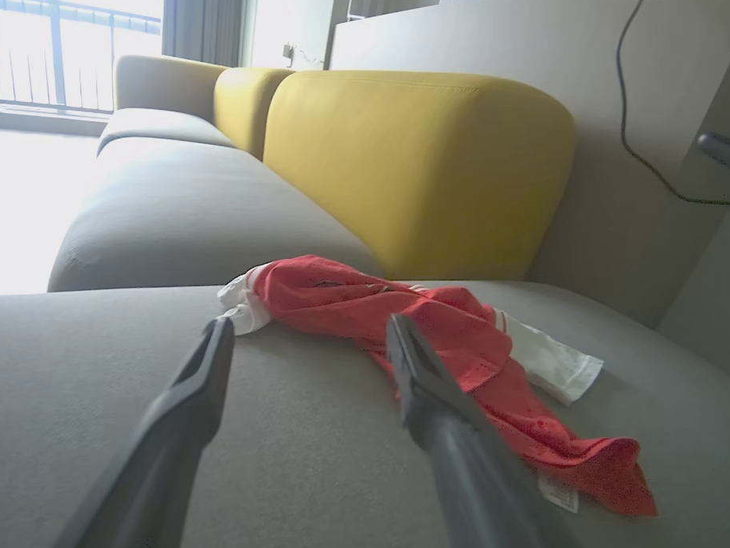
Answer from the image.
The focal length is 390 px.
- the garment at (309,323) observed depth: 36.3cm
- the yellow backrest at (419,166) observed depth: 72.7cm
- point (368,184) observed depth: 85.6cm
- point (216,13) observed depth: 284.5cm
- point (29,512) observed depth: 17.7cm
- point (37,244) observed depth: 115.1cm
